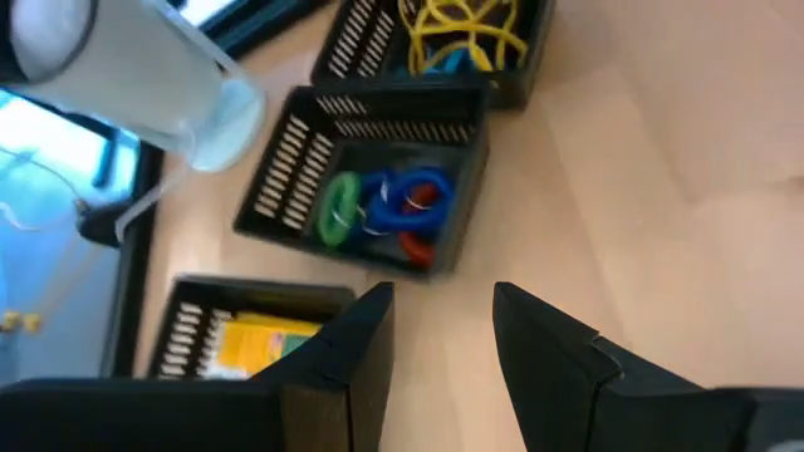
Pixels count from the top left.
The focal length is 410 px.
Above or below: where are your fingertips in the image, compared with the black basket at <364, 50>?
below
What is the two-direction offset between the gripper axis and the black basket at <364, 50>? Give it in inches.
1.7 inches left, 3.1 inches up
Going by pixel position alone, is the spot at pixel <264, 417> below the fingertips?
yes
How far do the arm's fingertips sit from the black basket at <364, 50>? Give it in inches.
about 10.3 inches
